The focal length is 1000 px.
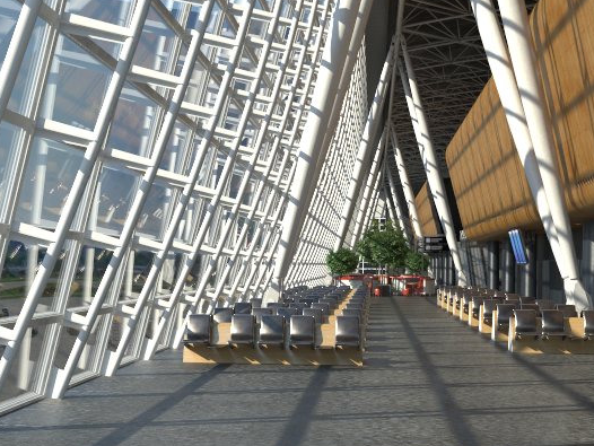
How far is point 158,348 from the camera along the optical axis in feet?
66.7

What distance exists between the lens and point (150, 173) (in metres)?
12.9

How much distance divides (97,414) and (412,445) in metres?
3.87

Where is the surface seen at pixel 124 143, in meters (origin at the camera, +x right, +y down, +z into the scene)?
(-2.46, -1.13, 14.18)

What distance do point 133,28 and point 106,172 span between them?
3.75 meters

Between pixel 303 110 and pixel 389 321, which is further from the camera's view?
pixel 389 321

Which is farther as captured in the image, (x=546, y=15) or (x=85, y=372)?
(x=546, y=15)

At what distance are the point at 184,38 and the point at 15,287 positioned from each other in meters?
6.06

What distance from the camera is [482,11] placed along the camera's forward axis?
91.7ft

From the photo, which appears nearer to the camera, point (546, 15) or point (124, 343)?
point (124, 343)

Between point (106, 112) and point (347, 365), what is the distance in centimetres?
885

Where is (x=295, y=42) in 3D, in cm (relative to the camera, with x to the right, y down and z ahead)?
(-8, -518, 2926)

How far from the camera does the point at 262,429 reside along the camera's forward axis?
35.0ft

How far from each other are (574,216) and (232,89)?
10.6 metres

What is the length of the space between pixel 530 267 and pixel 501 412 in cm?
2880

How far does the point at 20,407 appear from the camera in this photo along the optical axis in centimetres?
1206

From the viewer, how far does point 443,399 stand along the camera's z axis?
43.9 feet

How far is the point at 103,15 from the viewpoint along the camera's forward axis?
11926 mm

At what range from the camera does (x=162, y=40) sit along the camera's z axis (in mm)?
14843

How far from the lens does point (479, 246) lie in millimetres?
60252

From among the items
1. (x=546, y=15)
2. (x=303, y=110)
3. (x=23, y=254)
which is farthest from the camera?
(x=303, y=110)

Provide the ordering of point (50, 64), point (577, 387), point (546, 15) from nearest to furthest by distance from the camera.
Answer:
point (50, 64) → point (577, 387) → point (546, 15)

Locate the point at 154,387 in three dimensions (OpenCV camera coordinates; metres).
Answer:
(-2.07, 2.39, 14.18)
